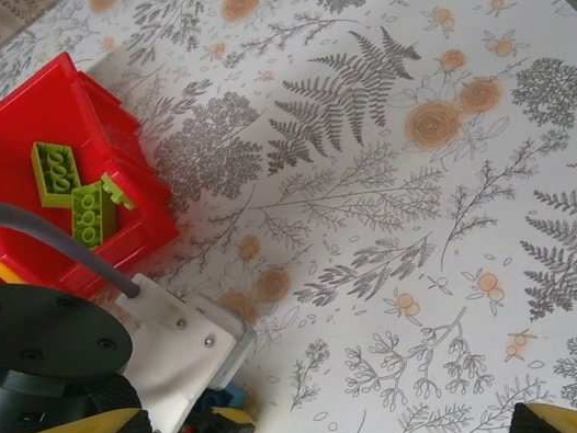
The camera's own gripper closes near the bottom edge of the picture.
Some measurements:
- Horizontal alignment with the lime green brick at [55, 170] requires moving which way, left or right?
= left
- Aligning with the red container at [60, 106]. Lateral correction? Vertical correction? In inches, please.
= left: 9.4, then up: 1.5
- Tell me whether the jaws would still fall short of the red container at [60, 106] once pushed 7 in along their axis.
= Yes.
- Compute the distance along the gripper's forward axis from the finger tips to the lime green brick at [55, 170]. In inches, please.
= 13.3
